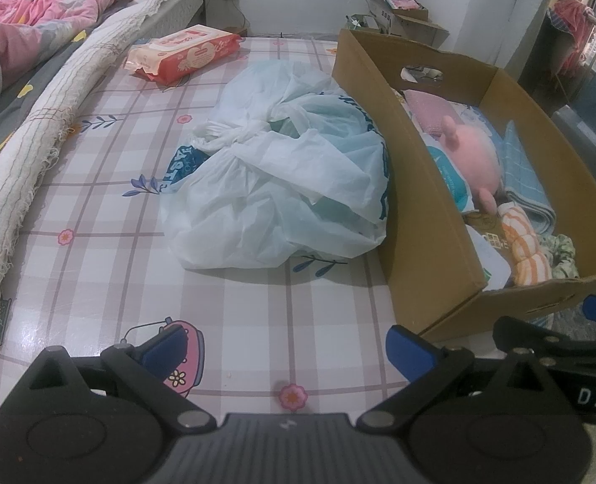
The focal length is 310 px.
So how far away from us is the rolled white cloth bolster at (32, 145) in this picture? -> about 0.273 m
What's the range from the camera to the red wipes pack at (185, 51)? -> about 0.416 m
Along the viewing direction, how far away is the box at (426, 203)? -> about 0.203 m
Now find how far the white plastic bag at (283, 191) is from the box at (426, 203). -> about 0.102 m
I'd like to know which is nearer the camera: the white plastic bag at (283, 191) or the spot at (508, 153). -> the white plastic bag at (283, 191)
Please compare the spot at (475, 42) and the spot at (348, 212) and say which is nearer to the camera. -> the spot at (348, 212)
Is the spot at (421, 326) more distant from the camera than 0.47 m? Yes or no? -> no
